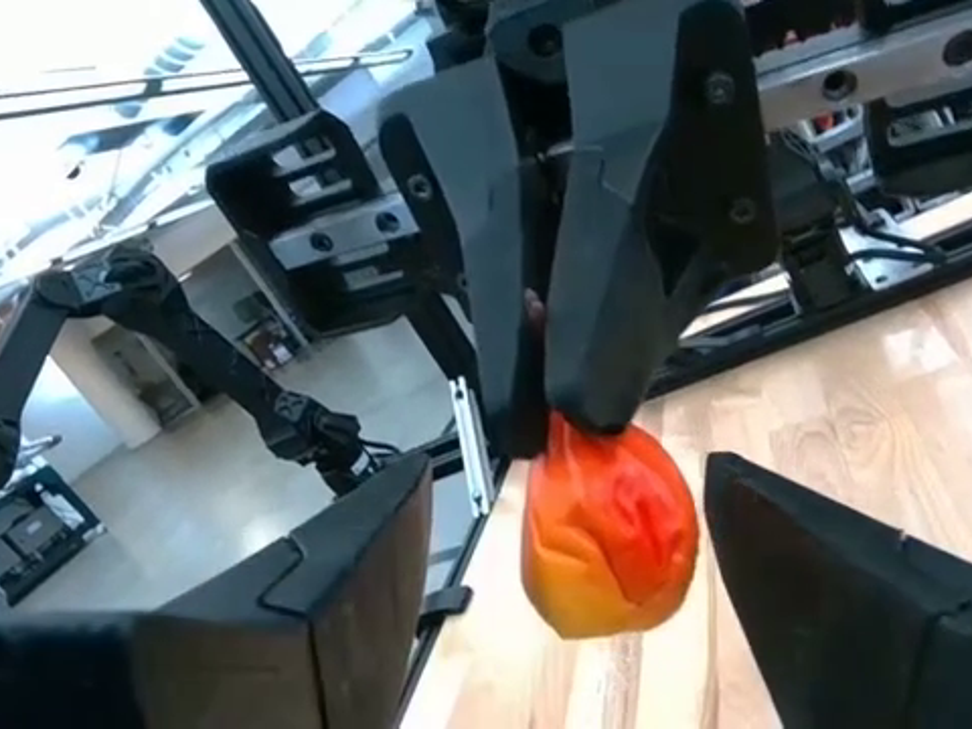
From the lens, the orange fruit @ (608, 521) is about 8.4 centimeters away.
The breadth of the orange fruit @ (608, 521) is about 2.3 centimeters.
